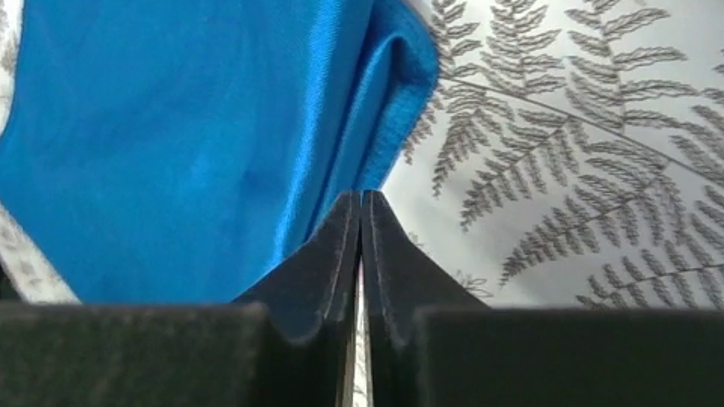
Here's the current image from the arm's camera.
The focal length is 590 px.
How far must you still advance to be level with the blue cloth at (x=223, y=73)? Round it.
7cm.

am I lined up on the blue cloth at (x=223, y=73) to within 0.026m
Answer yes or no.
No.

